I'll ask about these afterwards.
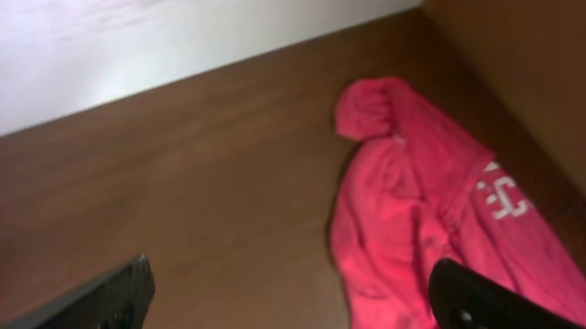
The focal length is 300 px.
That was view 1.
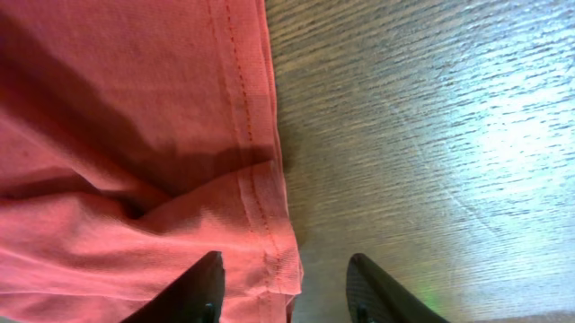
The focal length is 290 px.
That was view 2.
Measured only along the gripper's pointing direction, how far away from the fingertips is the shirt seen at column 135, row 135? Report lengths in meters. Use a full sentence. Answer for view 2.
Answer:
The forward distance from the fingertips along the gripper's pointing direction to the shirt seen at column 135, row 135 is 0.041 metres.
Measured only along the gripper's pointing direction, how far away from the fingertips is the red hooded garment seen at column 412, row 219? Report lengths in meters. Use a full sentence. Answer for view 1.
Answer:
The approach depth from the fingertips to the red hooded garment seen at column 412, row 219 is about 0.260 metres.
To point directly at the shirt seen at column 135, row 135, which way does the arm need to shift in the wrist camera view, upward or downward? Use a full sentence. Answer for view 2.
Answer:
In the camera picture, the vertical way to aim at the shirt seen at column 135, row 135 is up.
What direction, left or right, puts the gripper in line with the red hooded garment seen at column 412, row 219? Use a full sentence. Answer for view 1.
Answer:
The red hooded garment seen at column 412, row 219 lies to the gripper's right.
